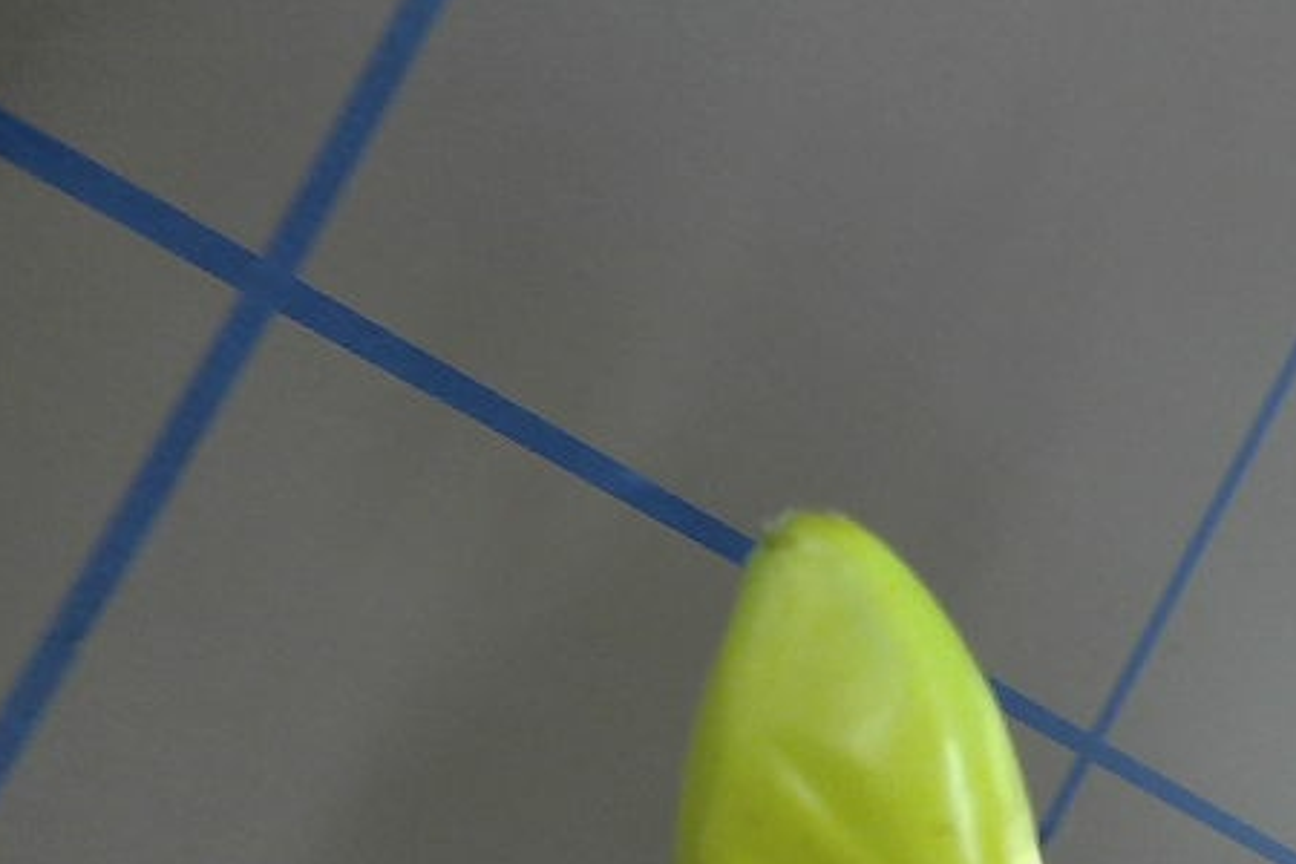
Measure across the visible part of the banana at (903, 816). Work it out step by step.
Physical size: about 3.9 cm
Edge pixels: (681, 816), (1029, 816)
Size in pixels = 1029 - 681 = 348 px
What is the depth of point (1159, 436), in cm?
57.2
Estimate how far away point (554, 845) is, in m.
0.452
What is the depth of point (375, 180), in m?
0.364
